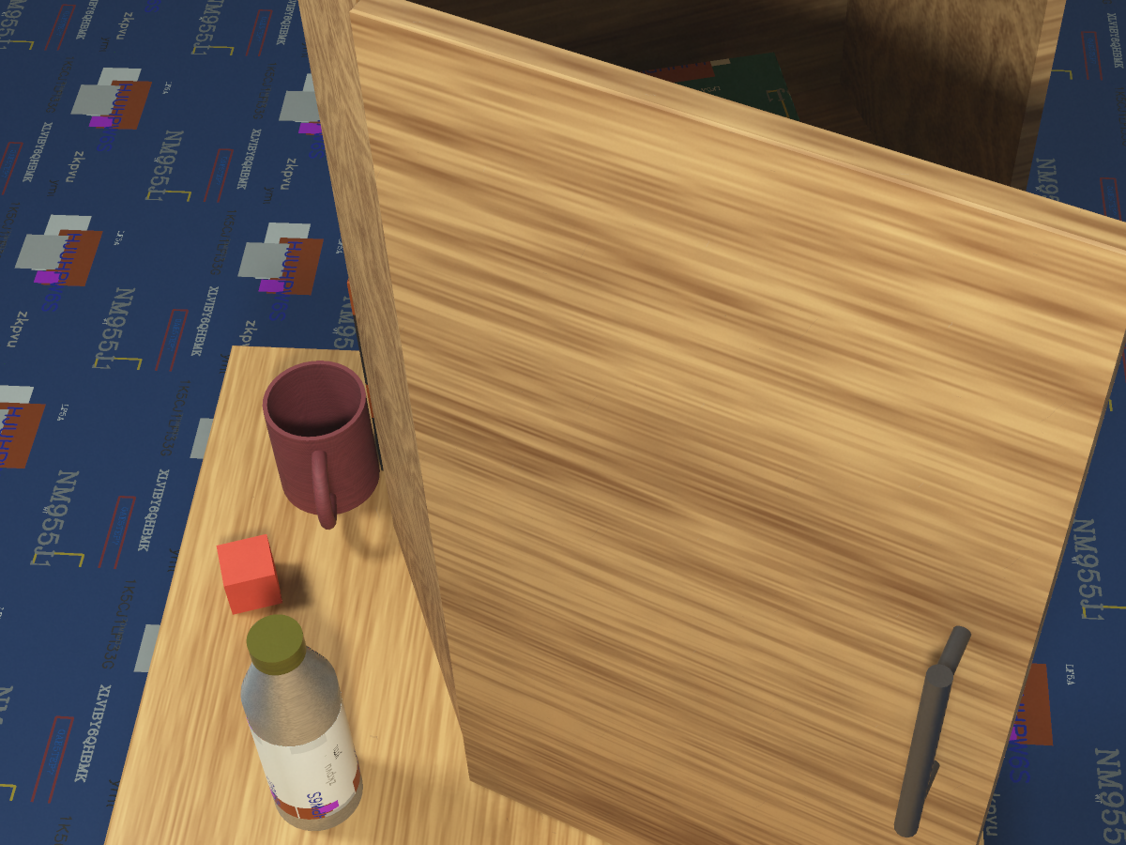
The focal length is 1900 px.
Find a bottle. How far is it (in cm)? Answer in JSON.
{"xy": [299, 727], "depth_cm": 103.0}
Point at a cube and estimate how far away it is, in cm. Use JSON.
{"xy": [249, 574], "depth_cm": 119.9}
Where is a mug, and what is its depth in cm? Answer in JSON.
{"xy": [328, 459], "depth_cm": 122.0}
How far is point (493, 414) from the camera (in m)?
0.834
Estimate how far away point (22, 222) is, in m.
2.451
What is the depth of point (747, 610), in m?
0.852
